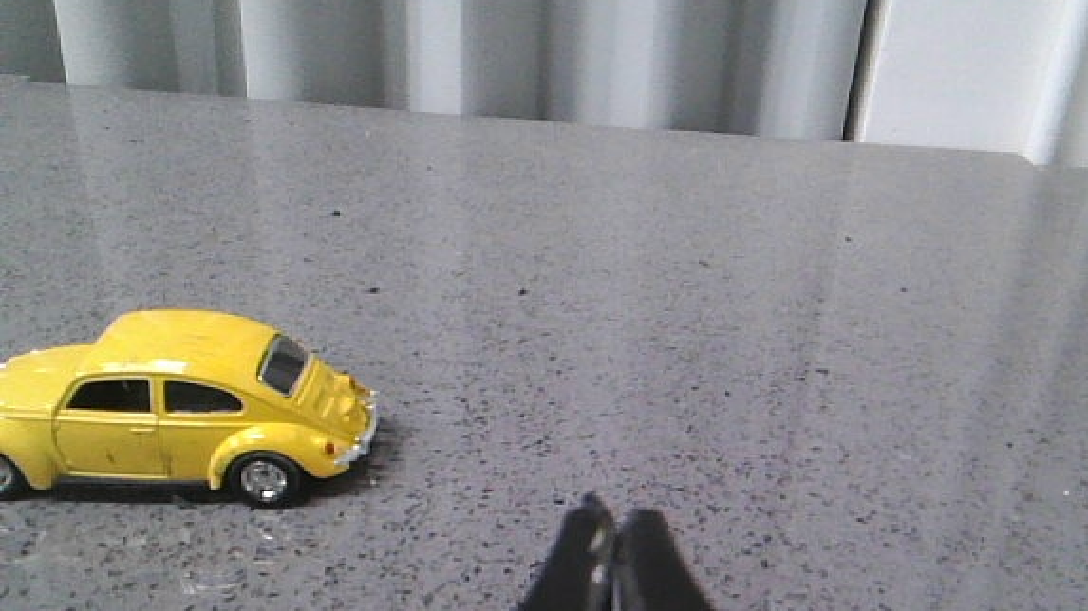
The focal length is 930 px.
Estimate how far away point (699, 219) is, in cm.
49.2
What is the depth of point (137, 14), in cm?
65.0
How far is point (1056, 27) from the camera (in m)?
0.613
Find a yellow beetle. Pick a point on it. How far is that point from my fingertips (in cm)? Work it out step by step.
Where the fingertips would meet: at (620, 571), depth ≈ 11.7 cm
Yellow beetle: at (209, 397), depth ≈ 24.5 cm
Ahead = object depth − fingertip depth = 24.5 − 11.7 = 12.8 cm
Right of the fingertips ≈ -10.7 cm
Down from the fingertips ≈ -1.1 cm
Distance = √(ahead² + right² + down²) = √(12.8² + (-10.7)² + (-1.1)²) = 16.7 cm
